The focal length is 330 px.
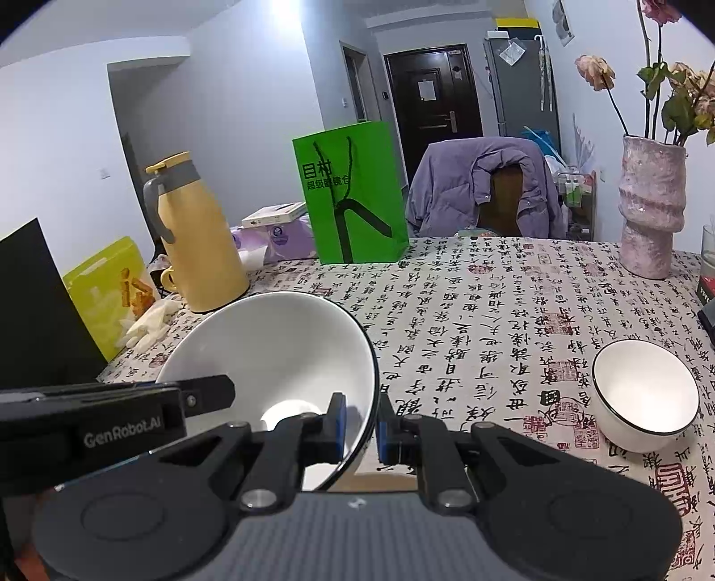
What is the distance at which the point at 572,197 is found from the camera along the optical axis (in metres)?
1.555

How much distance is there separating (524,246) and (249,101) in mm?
3095

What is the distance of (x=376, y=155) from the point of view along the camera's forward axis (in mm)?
550

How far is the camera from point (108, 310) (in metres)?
0.549

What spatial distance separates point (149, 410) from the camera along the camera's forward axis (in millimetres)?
93

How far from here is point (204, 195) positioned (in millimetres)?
560

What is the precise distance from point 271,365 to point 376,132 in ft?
1.723

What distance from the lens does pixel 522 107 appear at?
7.290ft

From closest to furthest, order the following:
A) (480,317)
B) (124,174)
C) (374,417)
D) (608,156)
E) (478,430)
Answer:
(478,430), (374,417), (480,317), (608,156), (124,174)

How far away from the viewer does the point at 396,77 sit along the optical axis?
12.646 feet

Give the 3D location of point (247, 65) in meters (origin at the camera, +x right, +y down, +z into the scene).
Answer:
(-1.056, -2.452, 2.322)

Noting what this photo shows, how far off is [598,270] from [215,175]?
3646 mm

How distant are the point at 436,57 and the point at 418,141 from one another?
1.381 m

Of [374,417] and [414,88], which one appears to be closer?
[374,417]

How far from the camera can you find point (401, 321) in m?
0.472

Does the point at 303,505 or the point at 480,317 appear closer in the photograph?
the point at 303,505

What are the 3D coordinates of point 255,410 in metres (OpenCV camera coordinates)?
(-0.058, 0.049, 0.178)

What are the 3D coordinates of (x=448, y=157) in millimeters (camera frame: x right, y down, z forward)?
(340, -626, 1117)

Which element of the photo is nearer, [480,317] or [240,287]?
[480,317]

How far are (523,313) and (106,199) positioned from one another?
299.6 cm

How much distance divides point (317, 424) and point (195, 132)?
155.01 inches

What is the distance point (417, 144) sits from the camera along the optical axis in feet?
14.285

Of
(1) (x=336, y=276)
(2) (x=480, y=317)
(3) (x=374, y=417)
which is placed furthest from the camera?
(1) (x=336, y=276)
